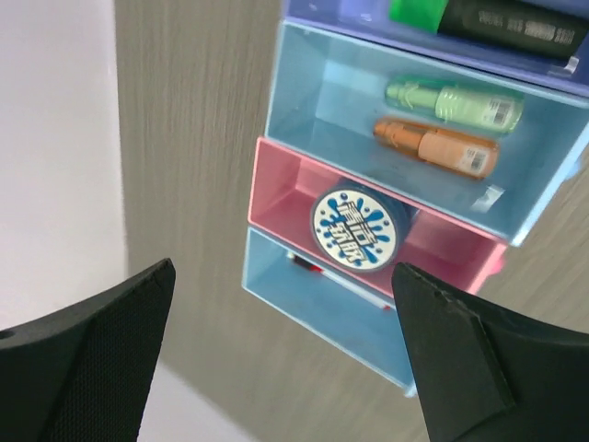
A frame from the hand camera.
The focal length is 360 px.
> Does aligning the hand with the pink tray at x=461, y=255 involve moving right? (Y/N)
Y
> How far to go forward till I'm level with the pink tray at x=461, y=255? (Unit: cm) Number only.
7.7
